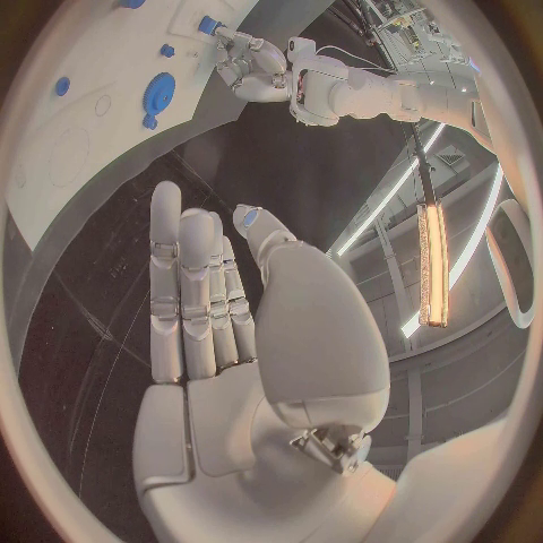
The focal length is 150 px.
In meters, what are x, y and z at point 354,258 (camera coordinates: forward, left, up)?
(2.603, -1.690, 0.178)

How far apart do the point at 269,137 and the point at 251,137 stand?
0.312ft

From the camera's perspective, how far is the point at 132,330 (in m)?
0.493

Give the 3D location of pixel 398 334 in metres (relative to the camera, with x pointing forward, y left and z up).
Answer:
(1.715, -2.031, -0.785)

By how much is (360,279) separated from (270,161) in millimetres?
2447

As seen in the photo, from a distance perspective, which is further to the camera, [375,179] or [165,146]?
[375,179]

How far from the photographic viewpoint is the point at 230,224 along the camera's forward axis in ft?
3.122

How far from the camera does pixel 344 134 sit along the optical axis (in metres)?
0.667

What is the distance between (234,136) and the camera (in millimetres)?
674

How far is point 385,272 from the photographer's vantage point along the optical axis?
2060mm

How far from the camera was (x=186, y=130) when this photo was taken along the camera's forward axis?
297mm

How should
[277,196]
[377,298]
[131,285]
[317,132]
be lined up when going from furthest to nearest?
[377,298], [277,196], [317,132], [131,285]

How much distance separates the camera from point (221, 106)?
1.175 feet

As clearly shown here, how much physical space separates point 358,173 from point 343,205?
0.205 metres

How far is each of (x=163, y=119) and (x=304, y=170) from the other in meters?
0.777

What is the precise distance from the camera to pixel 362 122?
624 mm

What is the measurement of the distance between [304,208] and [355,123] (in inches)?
21.51

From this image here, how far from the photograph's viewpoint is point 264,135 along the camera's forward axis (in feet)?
2.230

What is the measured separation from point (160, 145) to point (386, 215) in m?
3.408

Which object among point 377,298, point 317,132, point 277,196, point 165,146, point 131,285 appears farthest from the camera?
point 377,298

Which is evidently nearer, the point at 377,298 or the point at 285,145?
the point at 285,145

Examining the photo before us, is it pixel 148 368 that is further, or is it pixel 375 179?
pixel 375 179

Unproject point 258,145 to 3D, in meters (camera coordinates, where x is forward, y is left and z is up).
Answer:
(0.711, 0.038, 0.535)
